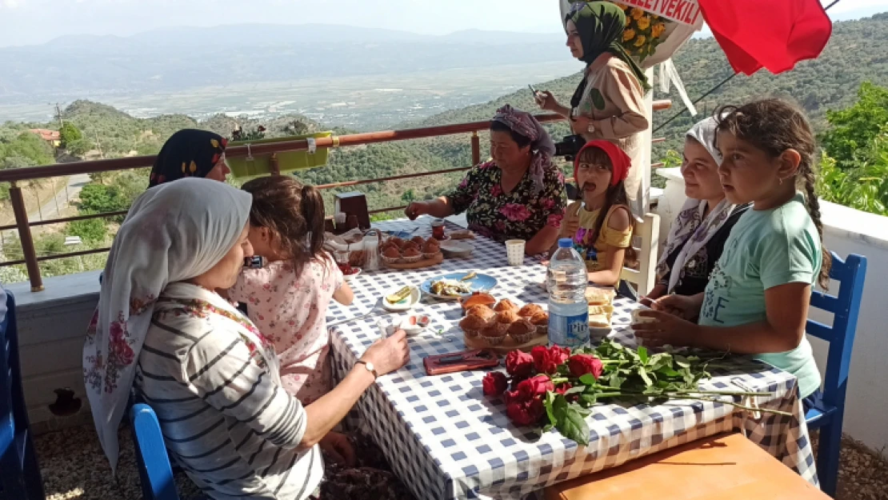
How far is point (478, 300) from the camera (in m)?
1.990
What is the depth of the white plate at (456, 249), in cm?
266.2
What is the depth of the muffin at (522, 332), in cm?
167.5
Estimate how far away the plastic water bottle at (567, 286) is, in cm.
165.0
